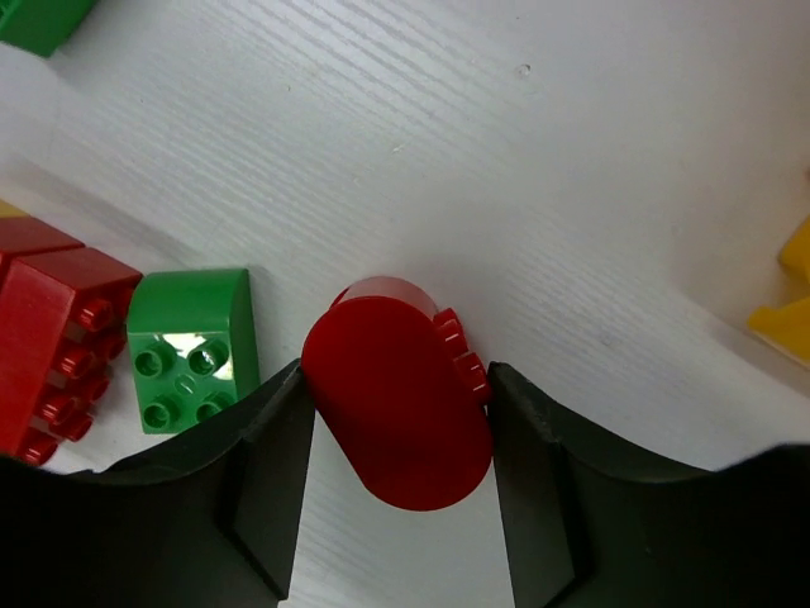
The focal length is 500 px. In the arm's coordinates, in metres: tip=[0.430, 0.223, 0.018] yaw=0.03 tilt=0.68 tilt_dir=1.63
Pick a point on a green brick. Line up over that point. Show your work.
Green brick: at (190, 322)
Where the gripper would land: (400, 371)
Offset right in the picture ≈ -0.060 m
Offset up in the picture ≈ 0.017 m
Picture right, in the arm's axes = (cos(yaw), sin(yaw)) = (cos(0.03), sin(0.03)) = (1.000, 0.030)
Picture up, in the arm's axes = (-sin(yaw), cos(yaw)) = (-0.030, 1.000)
Move = offset right × picture right + offset up × picture up = -0.060 × (1.000, 0.030) + 0.017 × (-0.030, 1.000) = (-0.061, 0.015) m
Target = tip + move = (0.430, 0.223) + (-0.061, 0.015) = (0.369, 0.238) m
Length of the move = √((-0.061)² + 0.015²) = 0.063 m
Already lined up (within 0.02 m)? 0.063 ≥ 0.02, so no
